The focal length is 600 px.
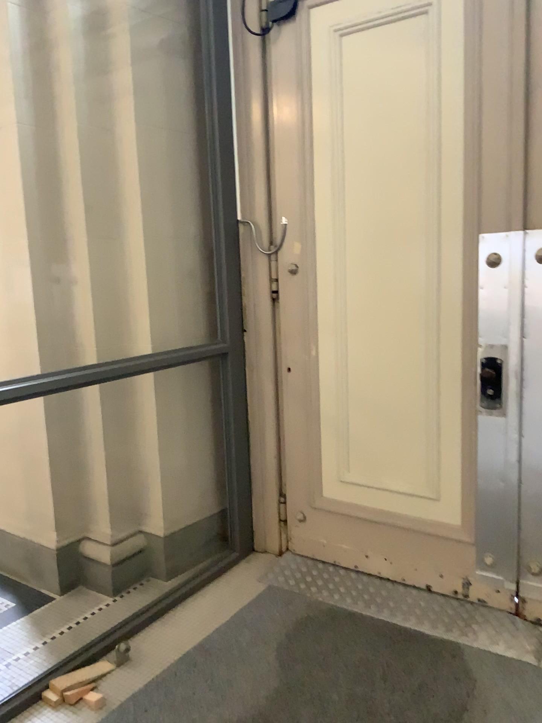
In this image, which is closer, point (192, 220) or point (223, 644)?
point (223, 644)

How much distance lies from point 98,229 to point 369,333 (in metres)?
1.38

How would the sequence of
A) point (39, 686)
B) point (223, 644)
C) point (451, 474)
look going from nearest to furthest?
1. point (39, 686)
2. point (223, 644)
3. point (451, 474)

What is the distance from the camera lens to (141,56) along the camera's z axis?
109 inches

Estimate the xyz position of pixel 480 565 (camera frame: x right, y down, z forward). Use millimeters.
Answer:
(900, 889, 2613)

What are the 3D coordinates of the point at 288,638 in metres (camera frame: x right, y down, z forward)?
(0.07, 1.15, 2.49)

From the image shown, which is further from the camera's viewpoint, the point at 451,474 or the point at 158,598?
the point at 158,598

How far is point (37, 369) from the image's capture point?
2924 mm

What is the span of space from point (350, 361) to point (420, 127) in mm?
1064

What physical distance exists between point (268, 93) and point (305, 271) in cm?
86

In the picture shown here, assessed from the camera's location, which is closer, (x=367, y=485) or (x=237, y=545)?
(x=367, y=485)

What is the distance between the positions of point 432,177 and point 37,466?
2293 millimetres

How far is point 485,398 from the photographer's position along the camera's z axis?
8.14ft

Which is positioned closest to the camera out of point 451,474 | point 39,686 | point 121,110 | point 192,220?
point 39,686

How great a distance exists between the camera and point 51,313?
2.90m

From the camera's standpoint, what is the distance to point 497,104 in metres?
2.31

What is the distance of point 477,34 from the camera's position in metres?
2.32

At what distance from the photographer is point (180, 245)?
3029 millimetres

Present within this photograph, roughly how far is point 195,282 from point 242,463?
985 mm

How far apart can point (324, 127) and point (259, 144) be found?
0.36 metres

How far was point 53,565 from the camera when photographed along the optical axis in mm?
2939

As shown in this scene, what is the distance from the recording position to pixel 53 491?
9.71 ft

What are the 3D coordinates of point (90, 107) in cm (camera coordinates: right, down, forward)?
(-85, -118, 282)
